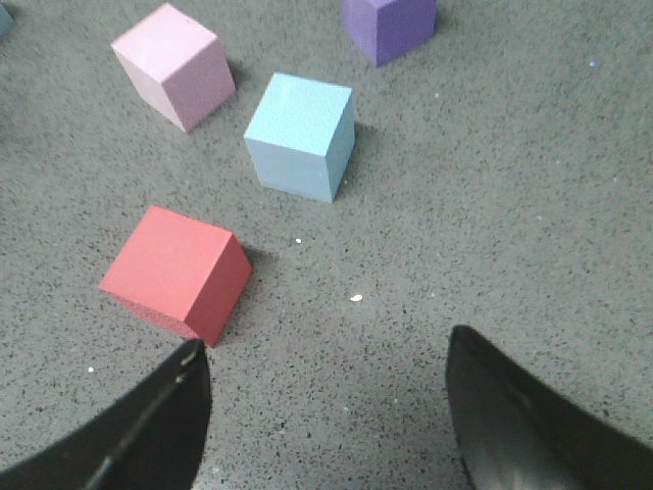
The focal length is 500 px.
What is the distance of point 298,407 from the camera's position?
1.045 ft

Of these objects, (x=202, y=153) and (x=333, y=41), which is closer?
(x=202, y=153)

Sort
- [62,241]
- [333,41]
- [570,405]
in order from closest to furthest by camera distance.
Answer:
1. [570,405]
2. [62,241]
3. [333,41]

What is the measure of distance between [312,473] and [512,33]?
0.39 m

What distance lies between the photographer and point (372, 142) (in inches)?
16.06

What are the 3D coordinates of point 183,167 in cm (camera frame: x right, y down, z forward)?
(-11.5, -5.3, 41.2)

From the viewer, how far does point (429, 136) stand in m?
0.41

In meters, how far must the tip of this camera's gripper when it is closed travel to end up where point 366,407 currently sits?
0.21

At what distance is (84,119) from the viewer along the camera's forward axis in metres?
0.45

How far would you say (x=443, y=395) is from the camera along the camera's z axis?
0.32 metres

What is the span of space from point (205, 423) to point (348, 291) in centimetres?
24.5

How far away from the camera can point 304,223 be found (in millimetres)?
379

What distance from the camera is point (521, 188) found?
378mm

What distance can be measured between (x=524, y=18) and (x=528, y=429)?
46.6 cm

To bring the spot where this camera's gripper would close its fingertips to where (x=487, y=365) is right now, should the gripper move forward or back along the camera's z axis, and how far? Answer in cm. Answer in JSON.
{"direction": "back", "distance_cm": 2.2}

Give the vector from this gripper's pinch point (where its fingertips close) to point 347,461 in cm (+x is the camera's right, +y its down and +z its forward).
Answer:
(1.1, 10.5, 18.6)

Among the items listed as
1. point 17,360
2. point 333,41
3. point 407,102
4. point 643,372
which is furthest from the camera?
point 333,41

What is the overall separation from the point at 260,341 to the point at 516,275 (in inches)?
7.13

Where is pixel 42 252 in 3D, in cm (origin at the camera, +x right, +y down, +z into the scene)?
(-21.4, 1.5, 38.7)

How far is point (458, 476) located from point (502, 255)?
0.15 meters

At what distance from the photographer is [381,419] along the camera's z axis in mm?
311

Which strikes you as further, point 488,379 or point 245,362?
point 245,362

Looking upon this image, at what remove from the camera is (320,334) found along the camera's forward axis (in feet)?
1.11

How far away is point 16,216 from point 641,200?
475mm

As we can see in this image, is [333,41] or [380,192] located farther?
[333,41]

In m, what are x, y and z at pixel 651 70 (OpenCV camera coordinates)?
(0.271, -0.134, 0.419)

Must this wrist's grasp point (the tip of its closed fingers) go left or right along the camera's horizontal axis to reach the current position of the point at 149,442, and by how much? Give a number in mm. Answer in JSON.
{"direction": "left", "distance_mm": 31}
